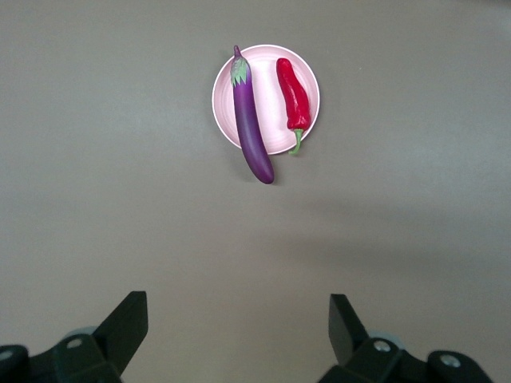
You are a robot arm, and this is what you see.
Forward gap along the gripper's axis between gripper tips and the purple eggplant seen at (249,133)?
15.3 inches.
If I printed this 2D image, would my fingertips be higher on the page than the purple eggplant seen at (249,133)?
No.
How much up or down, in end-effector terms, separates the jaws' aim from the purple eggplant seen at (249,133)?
Up 5.3 inches.
